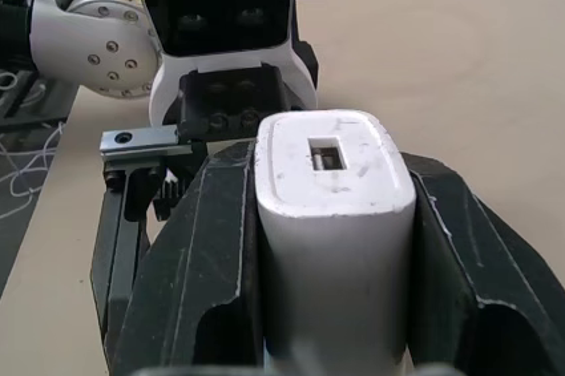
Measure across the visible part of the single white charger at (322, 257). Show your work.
True span: about 1.9 cm
Edge pixels: (266, 254), (408, 262)
Apparent span = sqrt((408 - 266)^2 + (262 - 254)^2) = 142 px
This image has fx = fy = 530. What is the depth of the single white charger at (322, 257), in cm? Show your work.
Depth = focal length * true span / apparent span = 530 * 1.9 / 142 = 7.1 cm
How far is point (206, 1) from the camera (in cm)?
15.4
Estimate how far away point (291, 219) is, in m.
0.067
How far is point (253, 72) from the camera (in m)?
0.188
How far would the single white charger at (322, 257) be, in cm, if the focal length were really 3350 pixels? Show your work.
Depth = focal length * true span / apparent span = 3350 * 1.9 / 142 = 44.8 cm
